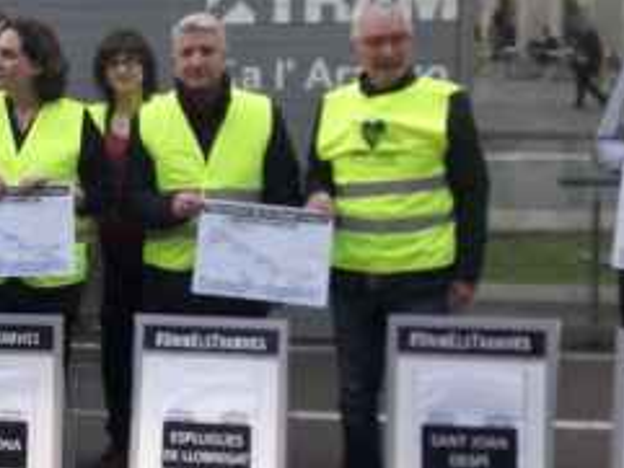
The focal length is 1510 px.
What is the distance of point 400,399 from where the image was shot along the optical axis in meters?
4.67

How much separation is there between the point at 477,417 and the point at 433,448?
163 millimetres

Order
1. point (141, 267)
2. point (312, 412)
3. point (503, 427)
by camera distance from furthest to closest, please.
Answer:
point (312, 412)
point (141, 267)
point (503, 427)

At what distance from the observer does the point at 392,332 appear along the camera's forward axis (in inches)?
185

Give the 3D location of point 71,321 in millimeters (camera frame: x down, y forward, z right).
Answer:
(329, 5579, -897)

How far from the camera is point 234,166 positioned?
519 cm

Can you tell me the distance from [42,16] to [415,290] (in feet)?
13.3

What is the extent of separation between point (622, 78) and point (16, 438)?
226 cm

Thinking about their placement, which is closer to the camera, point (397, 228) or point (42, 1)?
point (397, 228)

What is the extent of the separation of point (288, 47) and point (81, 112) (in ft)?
10.6

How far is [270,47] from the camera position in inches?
328

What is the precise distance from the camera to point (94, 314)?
28.3 feet

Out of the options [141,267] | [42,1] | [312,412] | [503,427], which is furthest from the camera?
[42,1]

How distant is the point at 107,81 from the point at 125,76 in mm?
111

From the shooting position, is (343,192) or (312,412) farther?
(312,412)

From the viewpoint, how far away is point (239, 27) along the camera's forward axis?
27.2ft

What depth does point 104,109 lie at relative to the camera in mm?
6022

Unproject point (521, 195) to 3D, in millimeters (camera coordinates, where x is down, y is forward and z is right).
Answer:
(-373, 14879, 2005)

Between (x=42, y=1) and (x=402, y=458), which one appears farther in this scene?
(x=42, y=1)

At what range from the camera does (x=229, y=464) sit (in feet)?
15.1

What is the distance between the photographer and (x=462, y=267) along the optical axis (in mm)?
5114

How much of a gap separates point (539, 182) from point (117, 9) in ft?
27.4

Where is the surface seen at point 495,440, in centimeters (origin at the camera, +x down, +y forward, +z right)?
(62, 463, 55)
